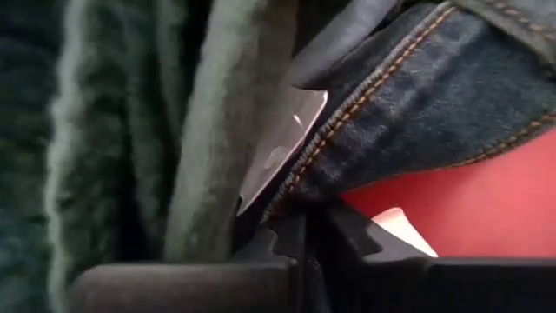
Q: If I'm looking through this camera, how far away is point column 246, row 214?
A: Roughly 8.9 centimeters.
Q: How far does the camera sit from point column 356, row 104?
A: Roughly 8.0 centimeters.
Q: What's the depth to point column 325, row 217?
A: Roughly 8.2 centimeters.
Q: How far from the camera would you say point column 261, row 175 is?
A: Roughly 8.8 centimeters.
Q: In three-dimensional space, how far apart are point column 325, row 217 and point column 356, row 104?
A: Roughly 3.4 centimeters.
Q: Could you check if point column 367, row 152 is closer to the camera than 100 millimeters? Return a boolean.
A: True
